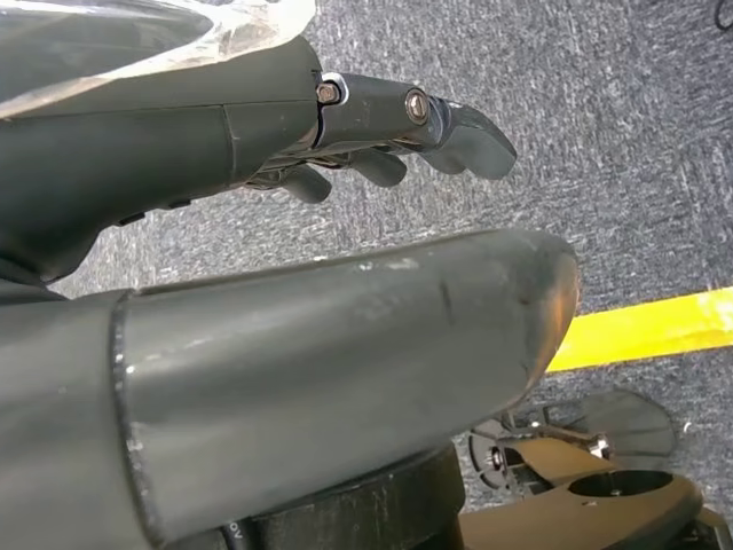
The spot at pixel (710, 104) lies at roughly 22.0 inches from the camera.
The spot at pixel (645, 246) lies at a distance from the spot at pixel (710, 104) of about 7.1 inches.
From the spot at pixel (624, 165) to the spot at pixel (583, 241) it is 4.1 inches.
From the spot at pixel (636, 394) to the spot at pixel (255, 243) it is 27.2 inches.
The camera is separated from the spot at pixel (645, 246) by 22.9 inches.
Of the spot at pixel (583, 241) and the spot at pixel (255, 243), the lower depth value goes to the spot at pixel (583, 241).
